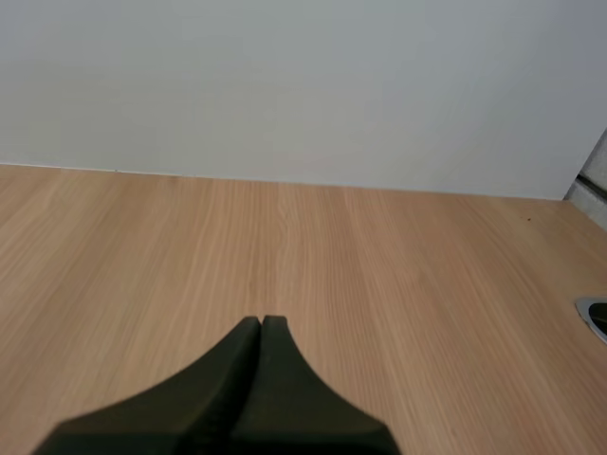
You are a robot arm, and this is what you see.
Q: Quick one: depth of the spot at pixel (x=242, y=182)?
A. 88.8 centimeters B. 46.6 centimeters C. 12.8 centimeters D. 24.4 centimeters
A: B. 46.6 centimeters
Q: Where along the depth axis is the spot at pixel (x=176, y=268), counting from the camera?
A. 61.7 centimeters B. 33.5 centimeters C. 18.2 centimeters
A: B. 33.5 centimeters
Q: So is the spot at pixel (x=429, y=273) further from the camera than 87 centimeters, would you say?
A. Yes B. No
A: B. No
Q: Find the distance between the spot at pixel (x=532, y=297) and the camera.
A. 36.0 centimeters B. 74.4 centimeters
A: A. 36.0 centimeters
Q: Report the point-to-point distance between the spot at pixel (x=383, y=227) and the spot at pixel (x=429, y=273).
A. 16.3 centimeters B. 8.0 centimeters
A: B. 8.0 centimeters
Q: Assess if the spot at pixel (x=457, y=365) is at a larger distance from the camera than the spot at pixel (x=383, y=227).
A. No B. Yes
A: A. No
